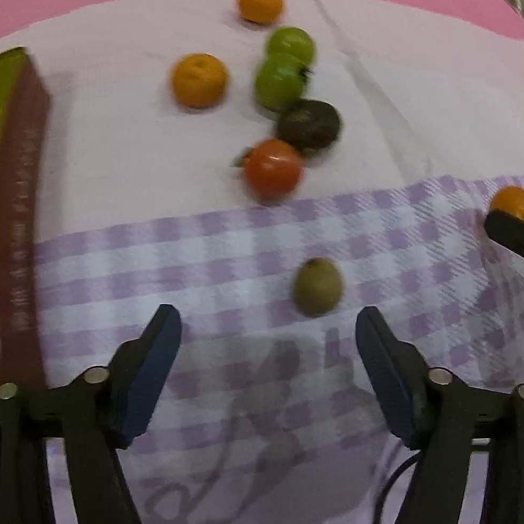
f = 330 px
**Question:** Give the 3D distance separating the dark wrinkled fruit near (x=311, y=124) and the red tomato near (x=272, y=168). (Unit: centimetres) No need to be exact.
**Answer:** 4 cm

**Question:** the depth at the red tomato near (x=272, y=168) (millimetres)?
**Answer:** 159 mm

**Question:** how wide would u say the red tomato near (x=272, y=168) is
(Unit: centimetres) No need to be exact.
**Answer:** 3 cm

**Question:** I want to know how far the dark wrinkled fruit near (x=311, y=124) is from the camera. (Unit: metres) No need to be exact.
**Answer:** 0.17 m

